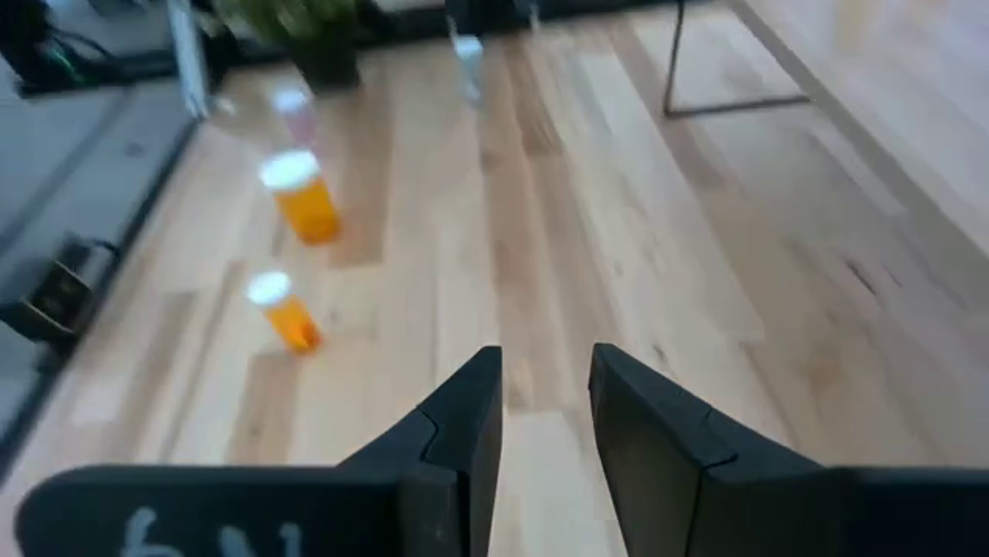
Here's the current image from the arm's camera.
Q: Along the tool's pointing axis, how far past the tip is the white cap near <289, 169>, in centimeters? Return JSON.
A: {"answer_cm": 29}
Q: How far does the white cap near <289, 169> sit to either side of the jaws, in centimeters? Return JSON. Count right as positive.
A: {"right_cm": -18}
